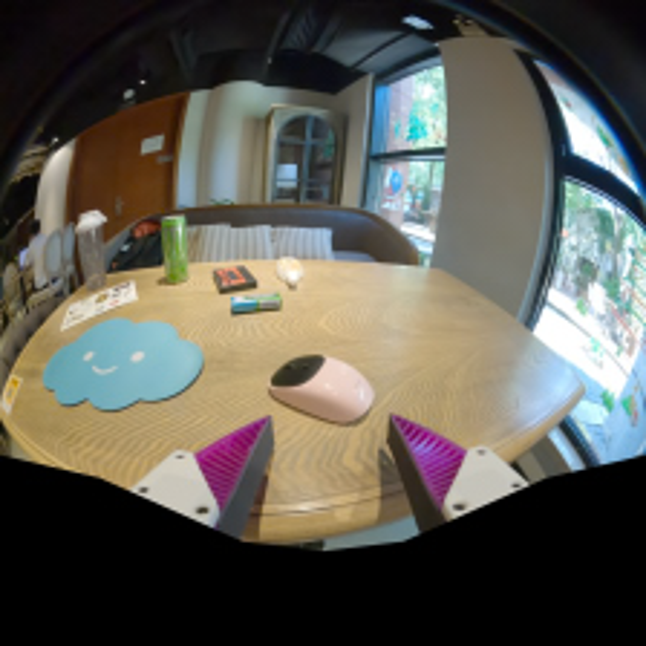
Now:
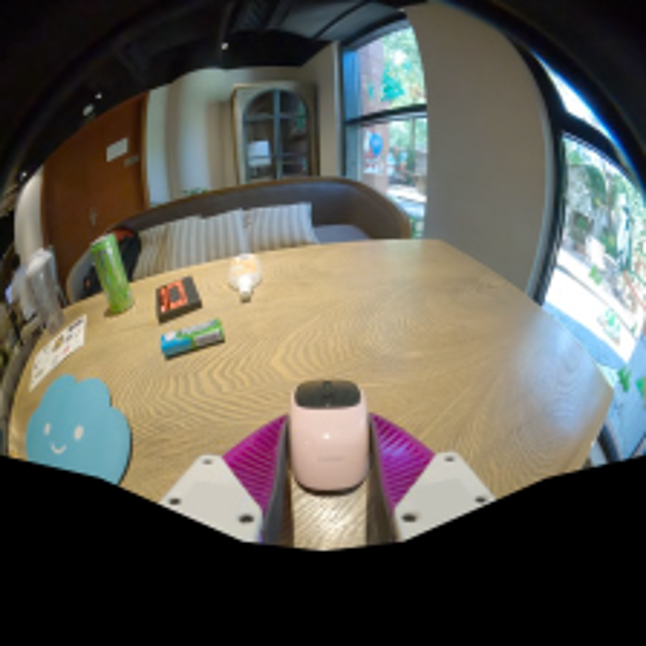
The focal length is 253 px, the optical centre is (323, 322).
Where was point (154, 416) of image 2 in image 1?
[225, 347]
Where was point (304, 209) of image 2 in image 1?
[326, 233]
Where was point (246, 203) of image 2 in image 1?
[273, 220]
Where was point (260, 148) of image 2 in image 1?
[289, 171]
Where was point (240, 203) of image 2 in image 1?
[268, 219]
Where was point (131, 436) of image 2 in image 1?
[203, 358]
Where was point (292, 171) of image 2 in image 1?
[315, 197]
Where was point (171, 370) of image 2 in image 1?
[238, 321]
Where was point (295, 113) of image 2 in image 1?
[325, 141]
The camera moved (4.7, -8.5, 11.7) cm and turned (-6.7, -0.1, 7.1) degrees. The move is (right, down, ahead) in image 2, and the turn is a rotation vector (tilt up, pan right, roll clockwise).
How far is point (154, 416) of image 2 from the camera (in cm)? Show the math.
Match in image 1: (225, 347)
Lens distortion: too large to triangulate
Depth ≈ 19.9 cm
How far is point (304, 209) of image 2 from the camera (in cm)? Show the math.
Match in image 1: (326, 233)
Lens distortion: too large to triangulate
Depth ≈ 124.2 cm
